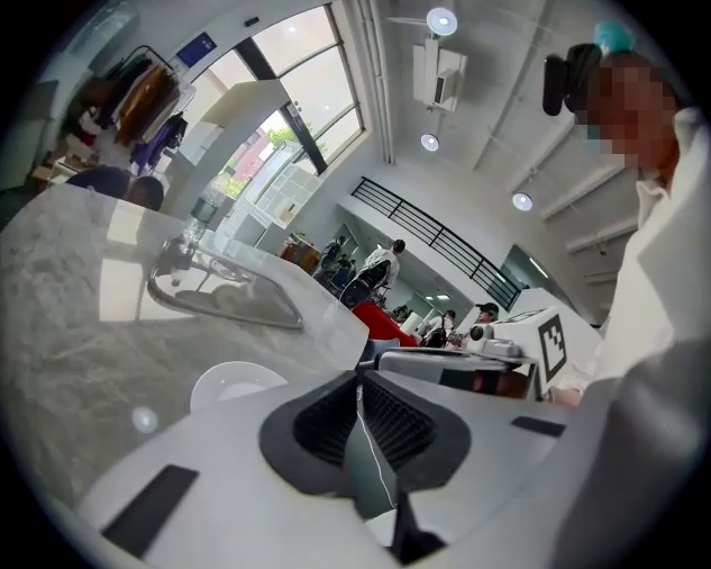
Determine the additional camera distance of pixel x=417, y=201 over pixel x=293, y=265.
A. 673 cm
B. 379 cm
Answer: B
How far away from the viewer does pixel x=311, y=181 sit?
A. 283 cm
B. 461 cm
Answer: A
Can you measure pixel x=349, y=144 to pixel x=293, y=265?
A. 491 cm
B. 1775 cm
C. 933 cm
Answer: A
How far away does pixel x=488, y=157 sit from the point where this was shot?
A. 355 cm
B. 624 cm
Answer: A
Tell me the distance from the camera to pixel x=349, y=144.
A. 710 cm
B. 402 cm
Answer: B
